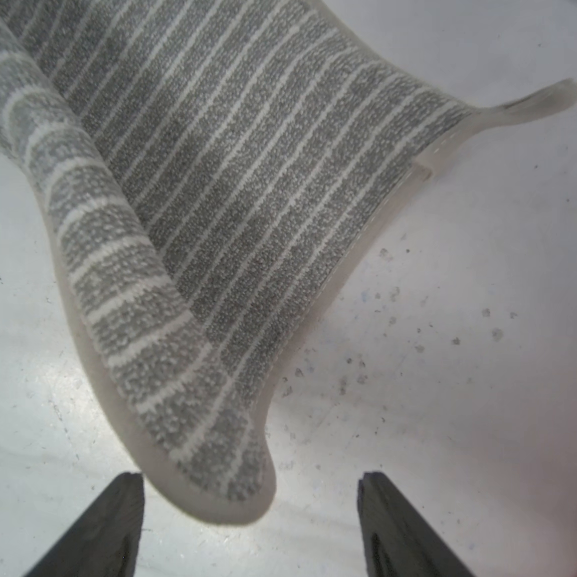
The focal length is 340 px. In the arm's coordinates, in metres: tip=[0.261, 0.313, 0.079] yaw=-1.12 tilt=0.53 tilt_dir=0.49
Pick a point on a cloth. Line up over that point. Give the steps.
Cloth: pixel (227, 181)
Where the gripper would land: (260, 426)
Error right in the picture ≈ -0.017 m
Error up in the picture ≈ 0.106 m
Picture right, in the arm's axes = (cos(yaw), sin(yaw)) = (cos(-1.12), sin(-1.12)) = (0.436, -0.900)
Picture up, in the arm's axes = (-sin(yaw), cos(yaw)) = (0.900, 0.436)
Move = error right × picture right + error up × picture up = -0.017 × (0.436, -0.900) + 0.106 × (0.900, 0.436) = (0.088, 0.062) m
New position = tip + move = (0.261, 0.313) + (0.088, 0.062) = (0.349, 0.375) m
Length of the move = √(0.088² + 0.062²) = 0.108 m
Lined up already (within 0.02 m)? 0.108 ≥ 0.02, so no
